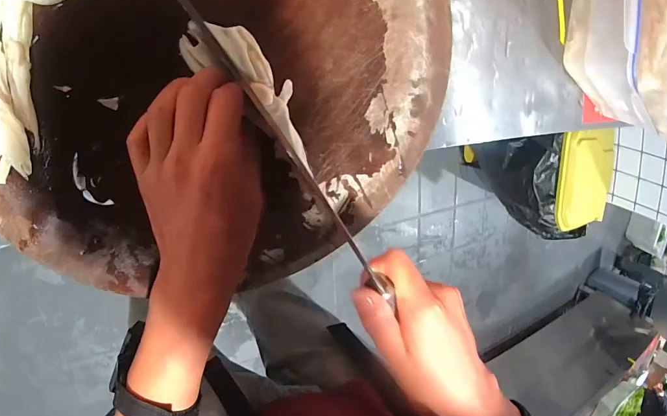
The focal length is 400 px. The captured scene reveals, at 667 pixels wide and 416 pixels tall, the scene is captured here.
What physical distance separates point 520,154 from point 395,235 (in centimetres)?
56.6

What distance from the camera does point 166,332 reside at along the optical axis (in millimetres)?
241

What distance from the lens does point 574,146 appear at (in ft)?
3.46

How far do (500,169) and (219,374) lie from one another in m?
1.08

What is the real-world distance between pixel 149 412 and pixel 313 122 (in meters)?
0.25

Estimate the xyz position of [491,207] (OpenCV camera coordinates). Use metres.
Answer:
(0.718, -0.013, 1.715)

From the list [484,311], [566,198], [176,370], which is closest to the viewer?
[176,370]

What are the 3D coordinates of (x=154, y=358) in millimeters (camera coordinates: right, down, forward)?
(-123, 104, 242)

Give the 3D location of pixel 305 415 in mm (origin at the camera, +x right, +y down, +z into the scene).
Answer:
(-28, 235, 410)

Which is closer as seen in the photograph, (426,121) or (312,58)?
(312,58)

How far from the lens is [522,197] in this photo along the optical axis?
1186mm

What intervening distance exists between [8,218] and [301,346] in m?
0.44

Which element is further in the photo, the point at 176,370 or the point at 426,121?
the point at 426,121

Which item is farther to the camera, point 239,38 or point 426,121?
point 426,121

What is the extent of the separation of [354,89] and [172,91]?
0.15 meters

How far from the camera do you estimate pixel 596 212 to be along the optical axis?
1.21 meters

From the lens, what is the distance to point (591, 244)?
7.499ft

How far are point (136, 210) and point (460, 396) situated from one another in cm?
27.1

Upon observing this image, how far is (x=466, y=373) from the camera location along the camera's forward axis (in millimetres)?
252

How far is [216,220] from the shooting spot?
23.2 centimetres

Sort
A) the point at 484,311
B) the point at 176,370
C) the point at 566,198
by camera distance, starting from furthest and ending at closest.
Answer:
the point at 484,311
the point at 566,198
the point at 176,370

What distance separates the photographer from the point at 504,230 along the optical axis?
1.80 metres

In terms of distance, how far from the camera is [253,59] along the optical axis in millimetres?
265
